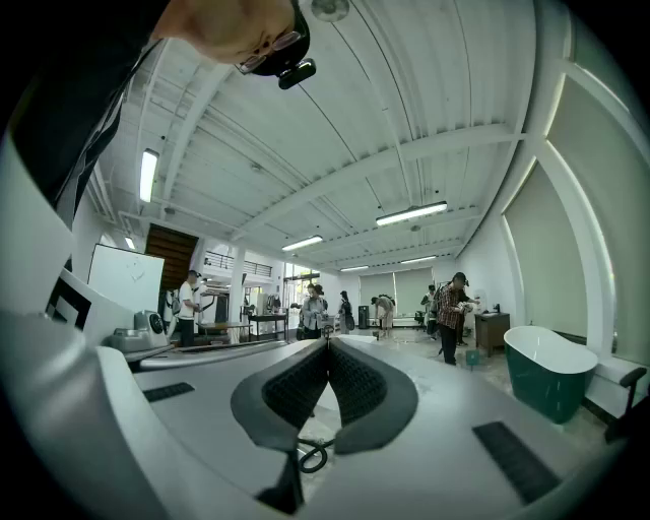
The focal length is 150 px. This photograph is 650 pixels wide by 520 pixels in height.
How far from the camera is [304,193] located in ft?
7.33

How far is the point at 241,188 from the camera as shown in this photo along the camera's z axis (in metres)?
2.15

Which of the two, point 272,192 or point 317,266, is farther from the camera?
point 317,266

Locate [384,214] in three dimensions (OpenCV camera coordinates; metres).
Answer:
(1.168, -0.986, 2.959)

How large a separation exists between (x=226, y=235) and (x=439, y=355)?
5.74 meters

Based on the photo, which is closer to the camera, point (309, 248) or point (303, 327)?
point (303, 327)

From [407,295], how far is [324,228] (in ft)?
12.72

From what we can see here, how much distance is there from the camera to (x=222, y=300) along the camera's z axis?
11.954 feet

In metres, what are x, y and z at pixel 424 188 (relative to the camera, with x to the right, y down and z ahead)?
(1.588, -1.226, 2.134)

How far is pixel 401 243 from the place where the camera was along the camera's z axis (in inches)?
172.41

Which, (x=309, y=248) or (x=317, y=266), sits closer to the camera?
(x=309, y=248)

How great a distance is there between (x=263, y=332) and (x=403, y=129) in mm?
5151

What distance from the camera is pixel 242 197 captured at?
2.36m

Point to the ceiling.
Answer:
[406, 121]

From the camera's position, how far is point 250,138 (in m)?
1.37

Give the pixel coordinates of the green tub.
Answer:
[555, 379]

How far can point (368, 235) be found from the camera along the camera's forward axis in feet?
11.93

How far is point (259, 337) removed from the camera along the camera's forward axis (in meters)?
3.77

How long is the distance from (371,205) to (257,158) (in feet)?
6.64
